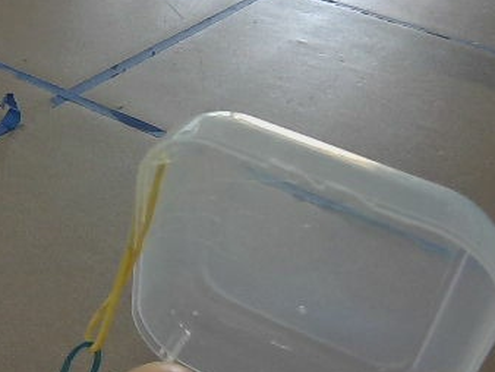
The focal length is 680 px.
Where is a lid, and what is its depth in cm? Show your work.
Pixel: (319, 284)
Edges: (135, 224), (488, 355)
Apparent span = √((488 − 135)² + (355 − 224)²) = 377 px
Real span ≈ 11.1 cm
Depth = focal length × real span / apparent span = 680 × 11.1 / 377 = 20.0 cm
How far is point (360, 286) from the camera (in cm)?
21.6
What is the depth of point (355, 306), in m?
0.223
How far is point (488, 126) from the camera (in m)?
0.561
